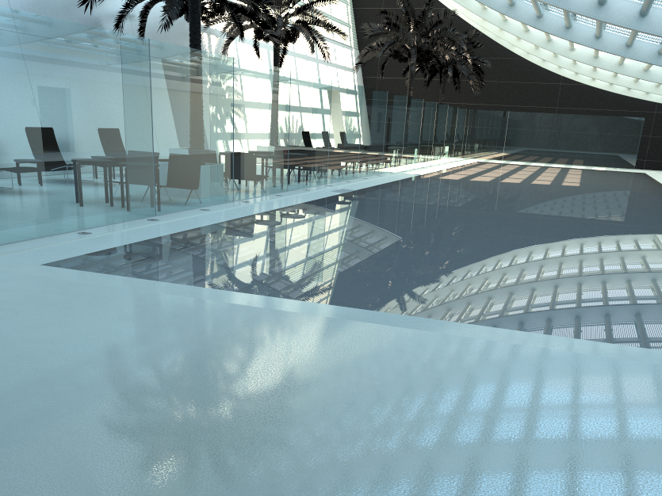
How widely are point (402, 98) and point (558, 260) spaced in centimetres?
1754

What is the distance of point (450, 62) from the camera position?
3909cm

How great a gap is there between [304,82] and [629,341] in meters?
12.8

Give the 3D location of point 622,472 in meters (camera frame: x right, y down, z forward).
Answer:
(1.51, 1.14, 3.42)

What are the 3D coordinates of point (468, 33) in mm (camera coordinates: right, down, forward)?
(7478, -11352, 40663)

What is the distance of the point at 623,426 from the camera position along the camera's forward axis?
4.02 m

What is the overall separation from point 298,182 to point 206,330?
12407mm

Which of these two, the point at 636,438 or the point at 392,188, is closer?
the point at 636,438

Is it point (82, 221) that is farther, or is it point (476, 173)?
point (476, 173)

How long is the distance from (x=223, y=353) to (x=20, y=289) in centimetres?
265

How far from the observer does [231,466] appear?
3.27 meters

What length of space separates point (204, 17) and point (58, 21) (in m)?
12.7

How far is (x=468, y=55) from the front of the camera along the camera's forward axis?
32.7 meters

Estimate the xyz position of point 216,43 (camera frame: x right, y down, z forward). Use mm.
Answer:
(-4198, -7348, 27411)

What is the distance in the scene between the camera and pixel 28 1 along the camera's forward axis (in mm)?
18369

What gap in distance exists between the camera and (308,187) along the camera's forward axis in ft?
60.5

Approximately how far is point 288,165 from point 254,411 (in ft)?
43.9

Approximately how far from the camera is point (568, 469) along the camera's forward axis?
3.43 meters

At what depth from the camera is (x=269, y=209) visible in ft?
45.4

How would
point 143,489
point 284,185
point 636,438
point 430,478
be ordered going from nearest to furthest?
point 143,489 < point 430,478 < point 636,438 < point 284,185

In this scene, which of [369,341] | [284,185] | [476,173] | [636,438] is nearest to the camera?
[636,438]

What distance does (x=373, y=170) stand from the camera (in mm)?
24063

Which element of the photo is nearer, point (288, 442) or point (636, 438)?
point (288, 442)
